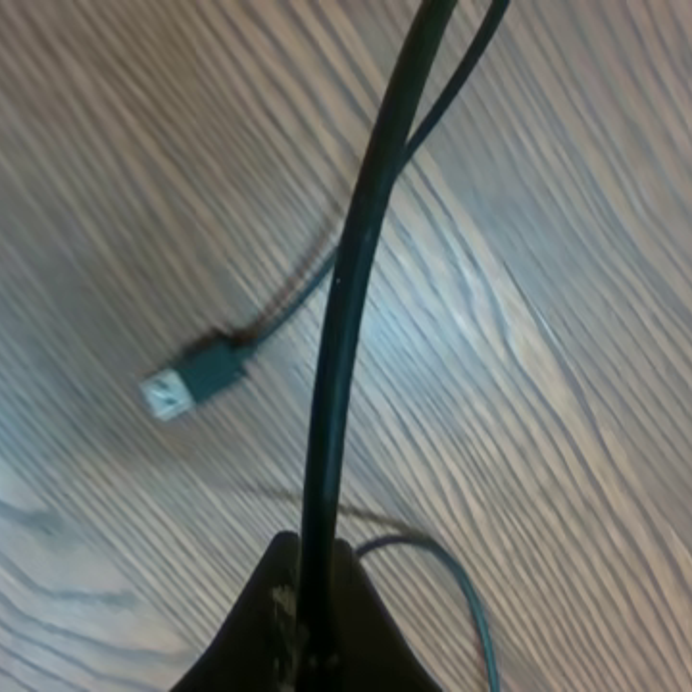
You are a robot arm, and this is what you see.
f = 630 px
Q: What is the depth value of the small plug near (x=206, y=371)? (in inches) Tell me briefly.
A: Looking through the camera, the small plug near (x=206, y=371) is about 7.5 inches away.
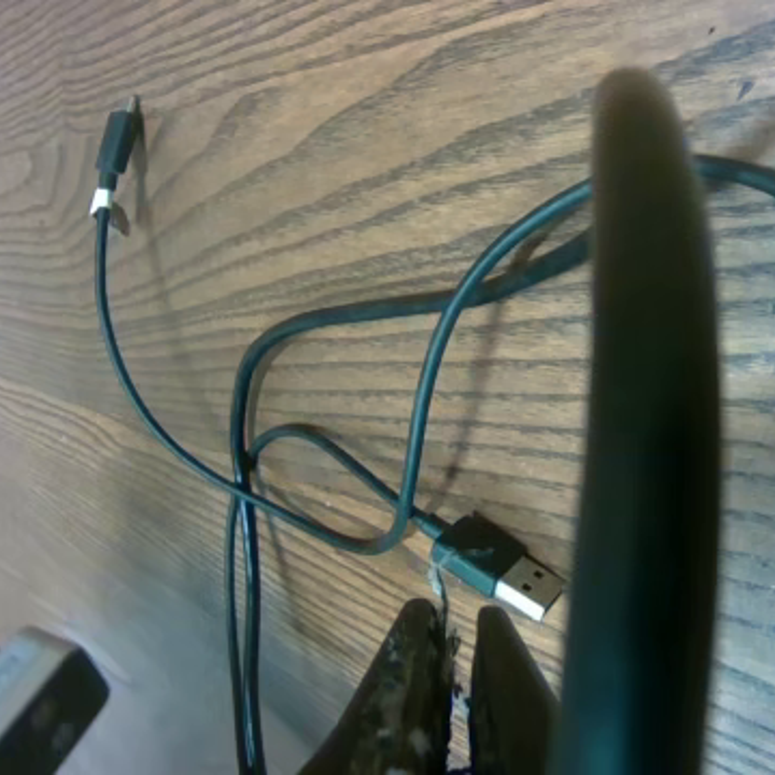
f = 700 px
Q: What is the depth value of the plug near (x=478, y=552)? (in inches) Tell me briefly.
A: Looking through the camera, the plug near (x=478, y=552) is about 6.6 inches away.
